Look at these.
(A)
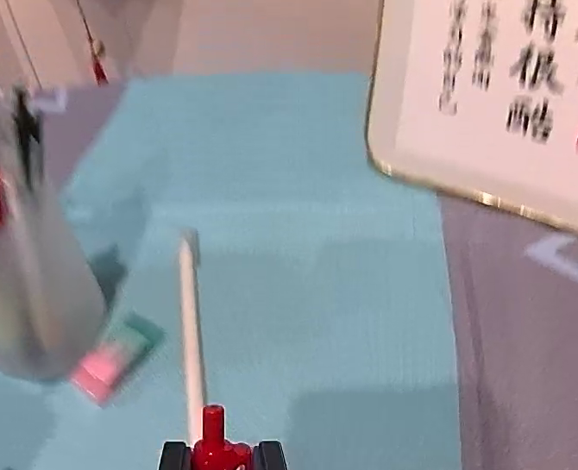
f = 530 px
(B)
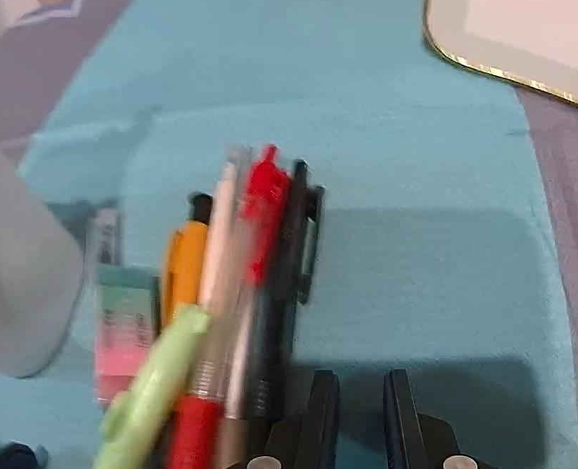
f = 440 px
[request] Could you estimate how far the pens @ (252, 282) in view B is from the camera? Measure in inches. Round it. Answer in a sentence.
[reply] From where the picture was taken, the pens @ (252, 282) in view B is about 5 in away.
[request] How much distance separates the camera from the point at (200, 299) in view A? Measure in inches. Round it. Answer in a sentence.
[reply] The distance between the lens and the point at (200, 299) in view A is 11 in.
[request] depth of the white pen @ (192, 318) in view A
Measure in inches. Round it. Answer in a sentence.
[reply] The white pen @ (192, 318) in view A lies at roughly 10 in from the camera.
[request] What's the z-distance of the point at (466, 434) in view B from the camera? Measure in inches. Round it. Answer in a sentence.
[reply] The distance between the lens and the point at (466, 434) in view B is 4 in.
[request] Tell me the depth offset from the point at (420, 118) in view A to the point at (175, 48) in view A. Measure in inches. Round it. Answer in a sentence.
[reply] The depth gap between the point at (420, 118) in view A and the farther point at (175, 48) in view A is 14 in.
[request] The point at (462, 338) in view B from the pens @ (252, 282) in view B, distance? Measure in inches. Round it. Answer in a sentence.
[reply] The segment joining the point at (462, 338) in view B and the pens @ (252, 282) in view B has a length of 3 in.
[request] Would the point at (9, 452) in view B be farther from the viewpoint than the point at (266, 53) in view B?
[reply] no
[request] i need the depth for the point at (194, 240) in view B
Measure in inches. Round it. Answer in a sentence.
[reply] The camera depth at the point at (194, 240) in view B is 6 in.
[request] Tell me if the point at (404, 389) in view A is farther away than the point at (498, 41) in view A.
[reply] no
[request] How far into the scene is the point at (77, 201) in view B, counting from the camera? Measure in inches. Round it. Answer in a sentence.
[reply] Relative to the camera, the point at (77, 201) in view B sits at a depth of 7 in.
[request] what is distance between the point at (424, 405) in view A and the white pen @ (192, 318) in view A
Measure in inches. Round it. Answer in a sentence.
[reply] A string stretched from the point at (424, 405) in view A to the white pen @ (192, 318) in view A would measure 5 in.
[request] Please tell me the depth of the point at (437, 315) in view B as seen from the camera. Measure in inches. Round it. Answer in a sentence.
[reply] The depth of the point at (437, 315) in view B is 5 in.
